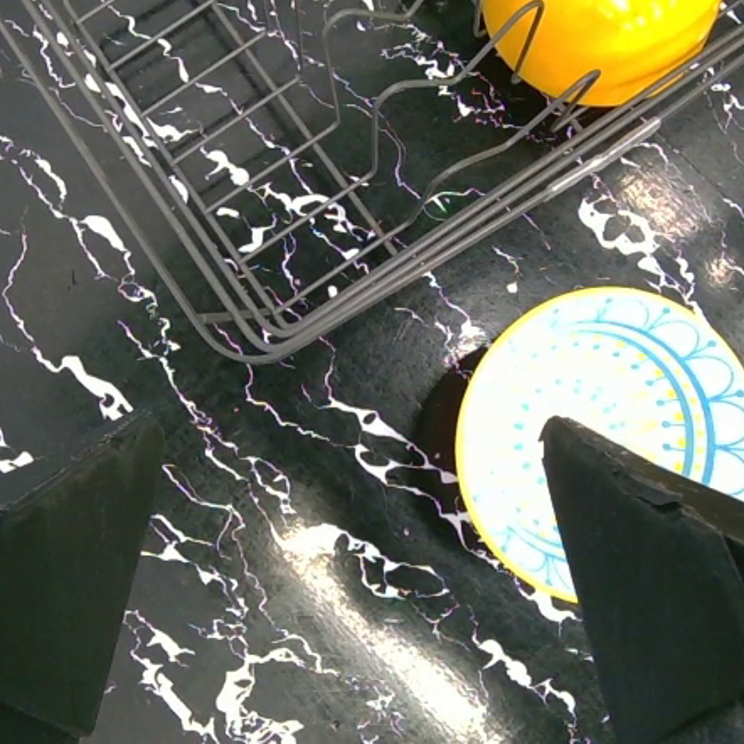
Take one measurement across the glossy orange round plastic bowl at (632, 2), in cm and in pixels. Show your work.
True span ≈ 10.2 cm
Edge pixels: (485, 21), (714, 21)
Apparent span = 714 - 485 = 229 px
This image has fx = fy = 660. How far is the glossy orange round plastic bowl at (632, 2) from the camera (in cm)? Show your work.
Distance = focal length * true span / apparent span = 660 * 10.2 / 229 = 29.4 cm
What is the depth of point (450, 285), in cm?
33.1
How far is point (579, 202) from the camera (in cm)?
33.5
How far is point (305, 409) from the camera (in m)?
0.324
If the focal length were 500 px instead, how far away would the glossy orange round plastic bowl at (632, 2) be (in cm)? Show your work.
Distance = focal length * true span / apparent span = 500 * 10.2 / 229 = 22.3 cm
